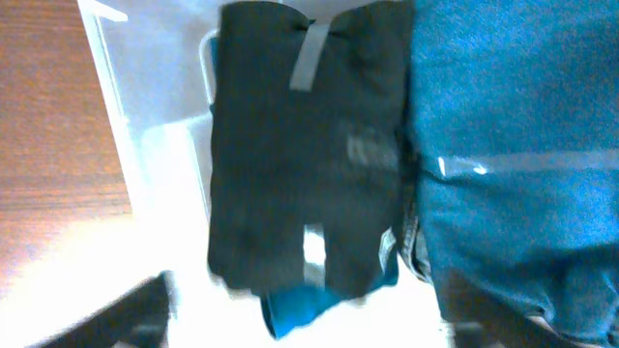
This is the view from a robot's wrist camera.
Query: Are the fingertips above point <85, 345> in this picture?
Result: yes
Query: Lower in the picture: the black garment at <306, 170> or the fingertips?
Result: the fingertips
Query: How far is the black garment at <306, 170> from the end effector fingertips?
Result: 96 mm
